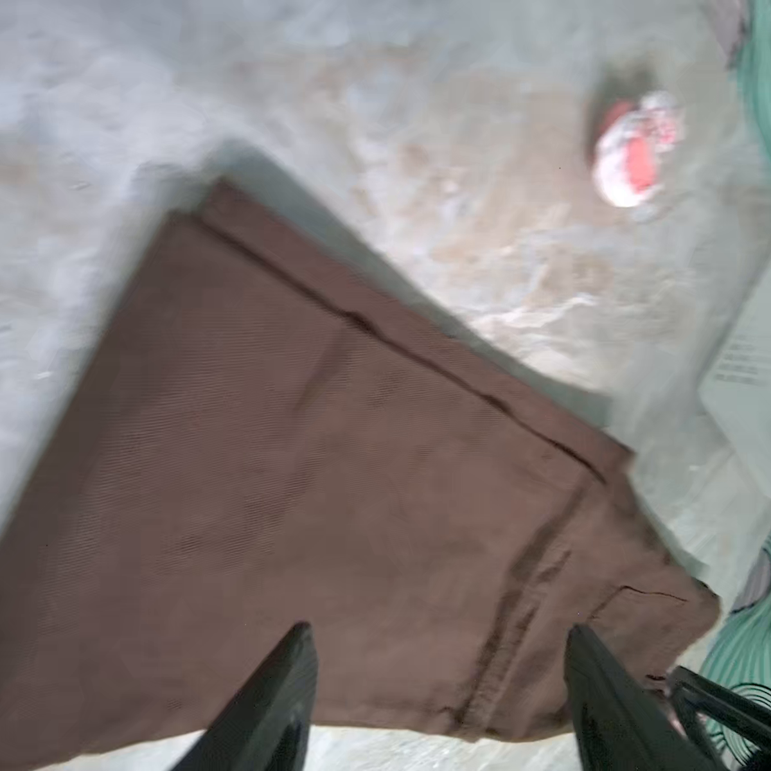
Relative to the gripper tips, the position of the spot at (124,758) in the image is lower.
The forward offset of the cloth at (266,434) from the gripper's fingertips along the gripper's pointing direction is 12.1 cm.
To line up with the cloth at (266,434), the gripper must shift left.
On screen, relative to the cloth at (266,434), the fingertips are lower.
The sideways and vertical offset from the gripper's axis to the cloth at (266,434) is 8.3 cm left and 2.3 cm down.
